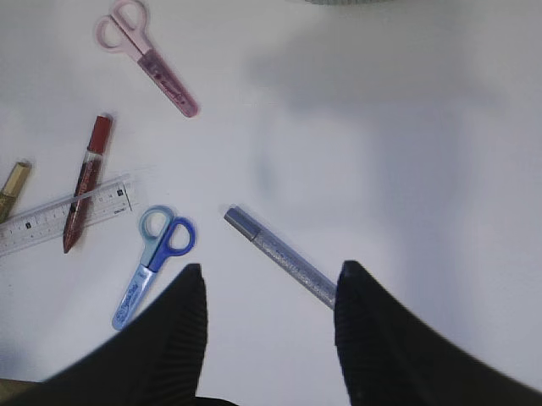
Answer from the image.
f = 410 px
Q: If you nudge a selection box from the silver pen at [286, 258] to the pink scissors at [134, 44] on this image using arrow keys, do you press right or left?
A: Left.
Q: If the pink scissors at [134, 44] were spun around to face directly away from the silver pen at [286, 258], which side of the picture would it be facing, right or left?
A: Left.
